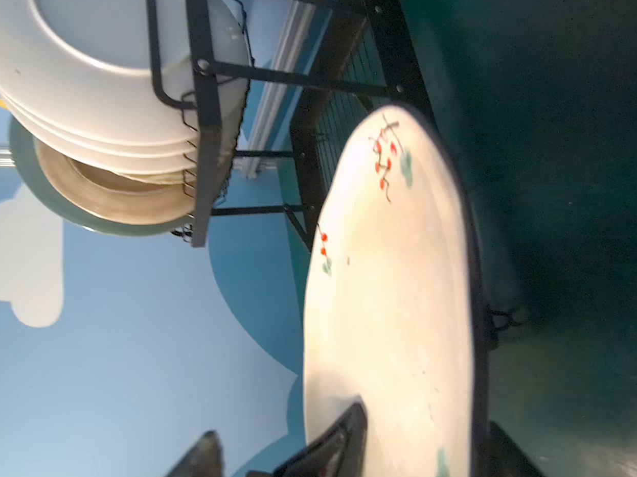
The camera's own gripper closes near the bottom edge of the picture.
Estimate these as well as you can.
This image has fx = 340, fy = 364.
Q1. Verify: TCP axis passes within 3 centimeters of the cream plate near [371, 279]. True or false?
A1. True

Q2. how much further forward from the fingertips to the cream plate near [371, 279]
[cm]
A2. 8

